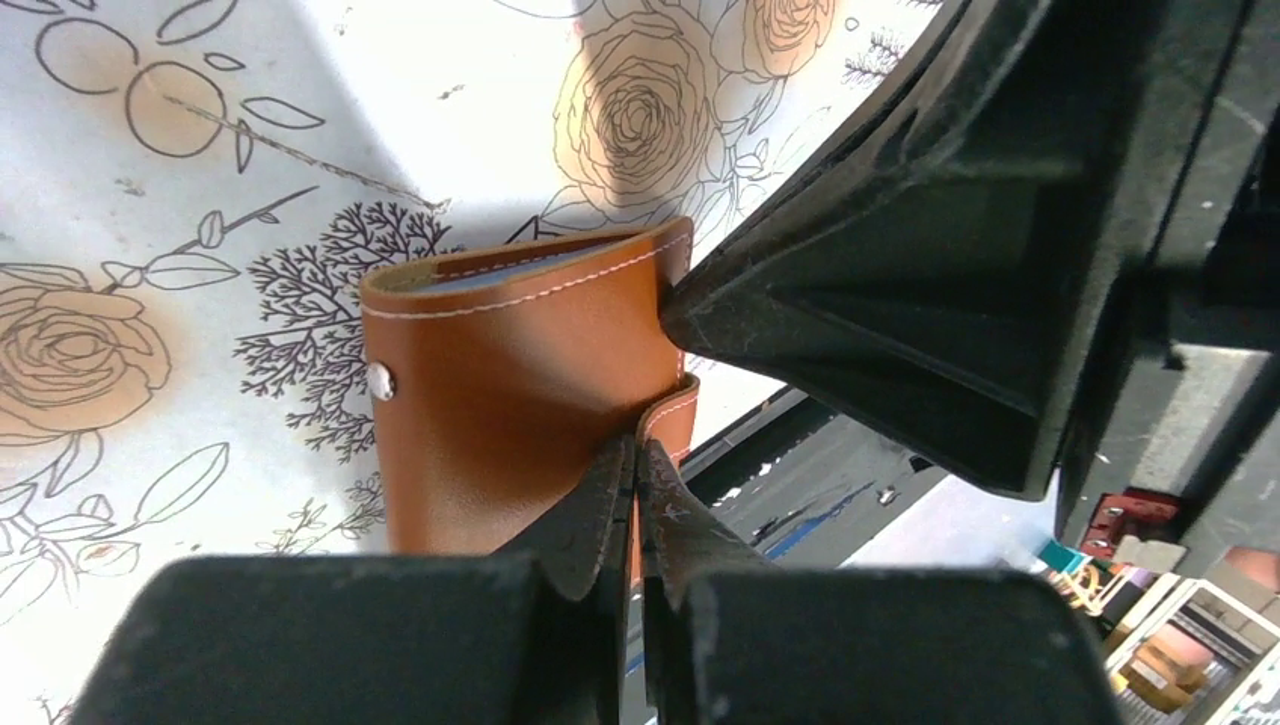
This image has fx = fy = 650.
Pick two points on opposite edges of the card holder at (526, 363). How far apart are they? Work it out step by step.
Physical span ~ 7.0 cm
Opposite edges: (374, 418), (683, 369)
Span in the image = sqrt((683 - 374)**2 + (418 - 369)**2) = 313 px
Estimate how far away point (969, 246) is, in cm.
8.8
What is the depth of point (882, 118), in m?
0.10
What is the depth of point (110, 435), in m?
0.11
